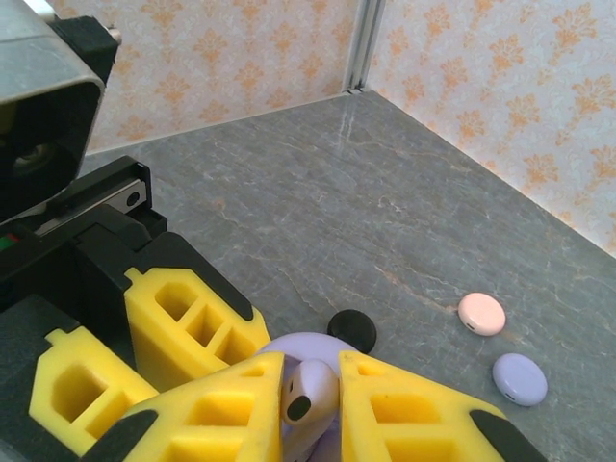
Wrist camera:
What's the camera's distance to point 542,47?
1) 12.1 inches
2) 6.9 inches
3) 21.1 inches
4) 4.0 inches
3)

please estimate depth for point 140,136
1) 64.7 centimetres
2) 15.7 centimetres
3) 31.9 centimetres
1)

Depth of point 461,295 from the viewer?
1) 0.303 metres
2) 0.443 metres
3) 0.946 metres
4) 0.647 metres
2)

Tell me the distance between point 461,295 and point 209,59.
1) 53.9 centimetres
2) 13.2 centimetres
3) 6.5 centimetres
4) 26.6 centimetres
1)

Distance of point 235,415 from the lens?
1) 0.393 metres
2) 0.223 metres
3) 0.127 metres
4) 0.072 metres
4)

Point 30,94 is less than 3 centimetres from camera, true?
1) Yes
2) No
2)

